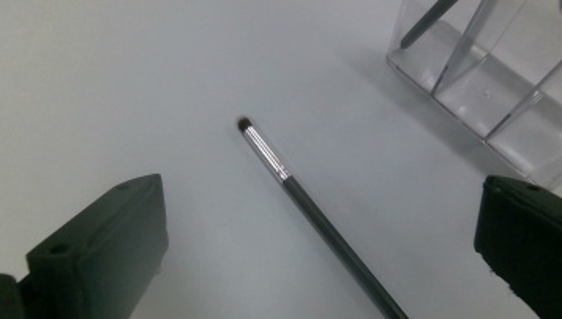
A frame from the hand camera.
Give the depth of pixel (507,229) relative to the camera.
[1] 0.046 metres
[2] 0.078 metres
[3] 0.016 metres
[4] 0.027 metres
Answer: 2
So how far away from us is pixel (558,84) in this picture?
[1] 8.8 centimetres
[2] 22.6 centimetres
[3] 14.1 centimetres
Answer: 3
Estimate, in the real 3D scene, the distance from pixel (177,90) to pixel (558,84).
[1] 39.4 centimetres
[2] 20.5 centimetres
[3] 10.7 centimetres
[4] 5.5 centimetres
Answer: 2
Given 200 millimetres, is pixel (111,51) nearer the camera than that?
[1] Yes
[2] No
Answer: 2
